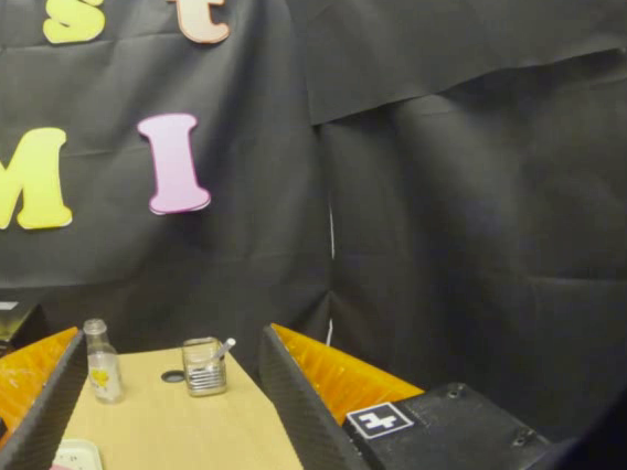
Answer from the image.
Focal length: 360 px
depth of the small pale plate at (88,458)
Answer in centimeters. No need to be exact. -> The distance from the camera to the small pale plate at (88,458) is 35 cm.
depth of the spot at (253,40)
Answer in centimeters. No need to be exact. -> The distance from the camera to the spot at (253,40) is 97 cm.
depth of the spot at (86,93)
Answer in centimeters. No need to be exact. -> The distance from the camera to the spot at (86,93) is 73 cm.
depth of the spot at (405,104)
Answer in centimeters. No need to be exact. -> The distance from the camera to the spot at (405,104) is 81 cm.
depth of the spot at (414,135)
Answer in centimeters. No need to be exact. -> The distance from the camera to the spot at (414,135) is 82 cm.
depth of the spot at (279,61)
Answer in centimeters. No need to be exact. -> The distance from the camera to the spot at (279,61) is 102 cm.
